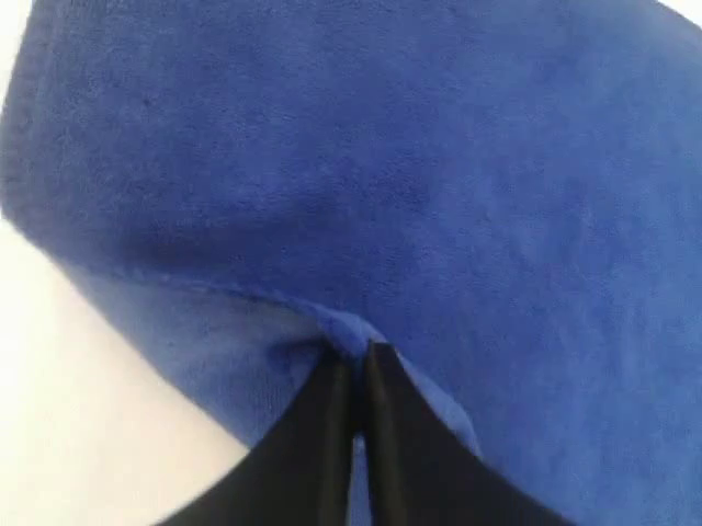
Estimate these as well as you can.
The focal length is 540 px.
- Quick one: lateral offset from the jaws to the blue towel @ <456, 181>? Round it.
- Right: 4 centimetres
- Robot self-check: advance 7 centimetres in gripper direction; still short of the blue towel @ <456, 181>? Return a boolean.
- True
